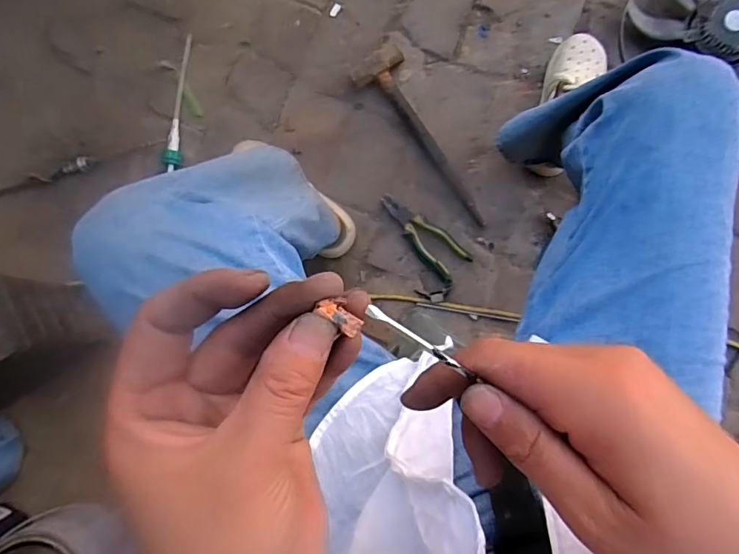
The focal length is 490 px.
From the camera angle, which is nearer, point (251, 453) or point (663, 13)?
point (251, 453)

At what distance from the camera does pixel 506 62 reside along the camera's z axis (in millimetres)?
904

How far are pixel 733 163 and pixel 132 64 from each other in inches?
37.46

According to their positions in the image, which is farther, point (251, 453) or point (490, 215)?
point (490, 215)

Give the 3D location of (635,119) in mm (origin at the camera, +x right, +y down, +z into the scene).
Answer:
(242, -143, 429)

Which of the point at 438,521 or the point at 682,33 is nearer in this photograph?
the point at 438,521

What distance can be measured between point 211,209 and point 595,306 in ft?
1.188

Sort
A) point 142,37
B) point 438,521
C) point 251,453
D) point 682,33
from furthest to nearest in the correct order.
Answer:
point 142,37 > point 682,33 > point 438,521 > point 251,453

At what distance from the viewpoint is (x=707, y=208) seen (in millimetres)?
390

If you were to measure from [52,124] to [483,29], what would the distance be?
0.805 metres

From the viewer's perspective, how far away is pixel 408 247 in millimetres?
885

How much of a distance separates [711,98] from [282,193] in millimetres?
541

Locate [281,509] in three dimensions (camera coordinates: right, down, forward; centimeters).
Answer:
(-2.9, 7.7, 16.5)

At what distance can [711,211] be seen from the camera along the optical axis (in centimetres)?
39.1

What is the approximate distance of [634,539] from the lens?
5.78 inches

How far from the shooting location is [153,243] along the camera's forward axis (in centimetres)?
41.8

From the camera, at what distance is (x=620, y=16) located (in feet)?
2.828

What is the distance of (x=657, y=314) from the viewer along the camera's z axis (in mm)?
400

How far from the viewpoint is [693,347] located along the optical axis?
1.287ft

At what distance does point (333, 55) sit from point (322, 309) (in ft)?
2.818

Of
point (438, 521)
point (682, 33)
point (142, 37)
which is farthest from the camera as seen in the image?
point (142, 37)

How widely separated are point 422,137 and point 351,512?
2.144 ft

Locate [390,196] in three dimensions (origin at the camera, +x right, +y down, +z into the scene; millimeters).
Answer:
(40, -147, 898)
